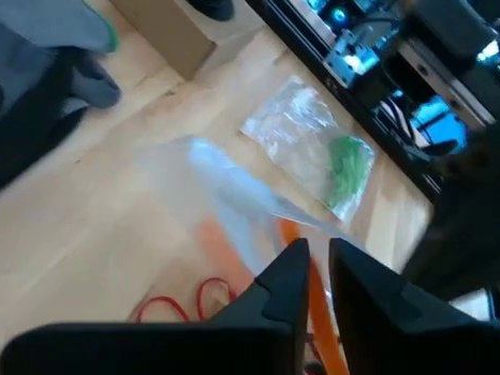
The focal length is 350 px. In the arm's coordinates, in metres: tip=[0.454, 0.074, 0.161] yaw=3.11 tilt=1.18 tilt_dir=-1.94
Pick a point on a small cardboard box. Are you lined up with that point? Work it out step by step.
Small cardboard box: at (197, 42)
Where the gripper would land if lowered vertically: (141, 362)
Gap right in the picture ≈ -0.042 m (measured in the arm's xy plane; from this camera angle, the point appears right of the landing spot)
Gap up in the picture ≈ 0.244 m
Picture right, in the arm's axes = (cos(yaw), sin(yaw)) = (cos(3.11), sin(3.11)) = (-1.000, 0.032)
Picture up, in the arm's axes = (-sin(yaw), cos(yaw)) = (-0.032, -1.000)
Move = gap right * picture right + gap up * picture up = -0.042 * (-1.000, 0.032) + 0.244 * (-0.032, -1.000) = (0.034, -0.245) m
Target = tip + move = (0.454, 0.074) + (0.034, -0.245) = (0.488, -0.171) m
Length of the move = sqrt(0.034^2 + (-0.245)^2) = 0.247 m
Lined up (within 0.02 m)? 0.247 >= 0.02, so no
